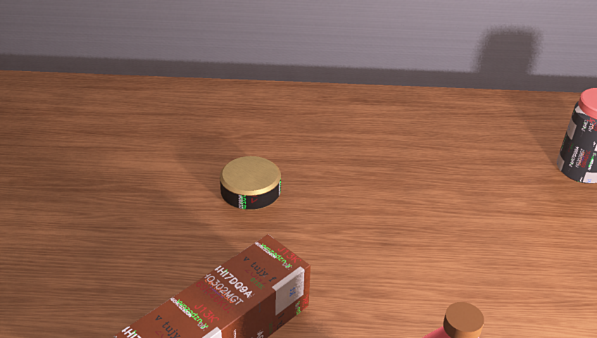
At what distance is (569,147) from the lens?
0.967 meters

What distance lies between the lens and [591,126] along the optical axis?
3.030 feet

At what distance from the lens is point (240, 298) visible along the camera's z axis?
27.87 inches

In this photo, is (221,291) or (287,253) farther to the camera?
(287,253)

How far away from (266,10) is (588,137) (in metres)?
0.608

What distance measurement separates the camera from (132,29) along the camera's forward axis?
1273mm

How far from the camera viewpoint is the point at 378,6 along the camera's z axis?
122.6 centimetres

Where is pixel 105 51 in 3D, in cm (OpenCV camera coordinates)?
(-37.5, -22.8, 130.5)

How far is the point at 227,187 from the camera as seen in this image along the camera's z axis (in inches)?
35.74

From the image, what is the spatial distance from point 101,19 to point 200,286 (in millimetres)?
729

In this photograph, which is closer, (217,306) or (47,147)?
(217,306)

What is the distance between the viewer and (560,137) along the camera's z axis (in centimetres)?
107.3

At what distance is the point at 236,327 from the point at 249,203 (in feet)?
0.801

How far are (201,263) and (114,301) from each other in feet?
0.376

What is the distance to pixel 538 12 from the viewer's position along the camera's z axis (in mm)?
1221

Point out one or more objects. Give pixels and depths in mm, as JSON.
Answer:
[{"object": "can", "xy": [250, 183], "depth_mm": 911}]

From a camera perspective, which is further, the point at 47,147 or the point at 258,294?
the point at 47,147

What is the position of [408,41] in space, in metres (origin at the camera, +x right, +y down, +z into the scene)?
(0.208, -0.242, 1.267)
